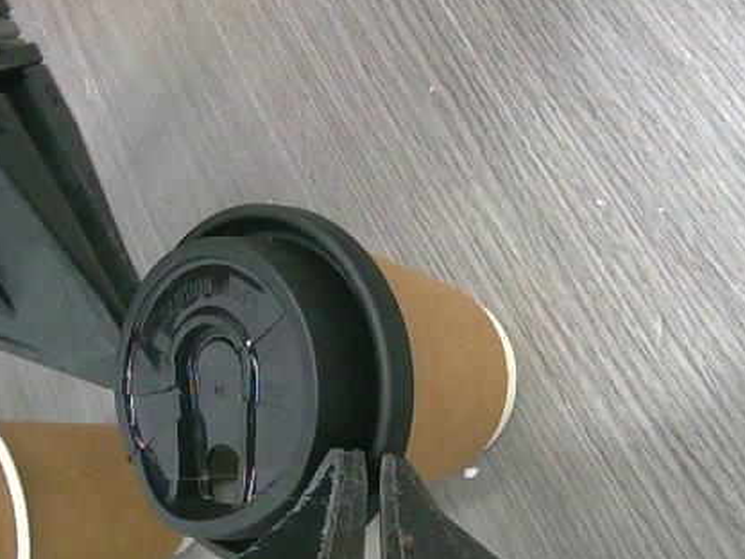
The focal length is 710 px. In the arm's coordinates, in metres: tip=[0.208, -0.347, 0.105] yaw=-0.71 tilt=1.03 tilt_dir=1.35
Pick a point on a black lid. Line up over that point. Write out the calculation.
Black lid: pixel (253, 361)
Going straight down, the gripper lands at: (555, 436)
Offset right in the image ≈ -0.022 m
Offset up in the image ≈ 0.024 m
Image right, in the arm's axes = (cos(yaw), sin(yaw)) = (cos(-0.71), sin(-0.71)) = (0.758, -0.652)
Image up, in the arm's axes = (-sin(yaw), cos(yaw)) = (0.652, 0.758)
Move = offset right × image right + offset up × image up = -0.022 × (0.758, -0.652) + 0.024 × (0.652, 0.758) = (-0.001, 0.033) m
Target = tip + move = (0.208, -0.347) + (-0.001, 0.033) = (0.207, -0.314) m
Length of the move = √((-0.001)² + 0.033²) = 0.033 m
Lined up before moving (within 0.02 m)? 0.033 ≥ 0.02, so no
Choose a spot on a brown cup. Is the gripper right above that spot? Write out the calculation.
Brown cup: pixel (461, 348)
Going straight down, the gripper lands at: (555, 436)
Offset right in the image ≈ -0.004 m
Offset up in the image ≈ 0.027 m
Image right, in the arm's axes = (cos(yaw), sin(yaw)) = (cos(-0.71), sin(-0.71)) = (0.758, -0.652)
Image up, in the arm's axes = (-sin(yaw), cos(yaw)) = (0.652, 0.758)
Move = offset right × image right + offset up × image up = -0.004 × (0.758, -0.652) + 0.027 × (0.652, 0.758) = (0.015, 0.023) m
Target = tip + move = (0.208, -0.347) + (0.015, 0.023) = (0.223, -0.324) m
Length of the move = √(0.015² + 0.023²) = 0.027 m
Lined up (within 0.02 m)? 0.027 ≥ 0.02, so no
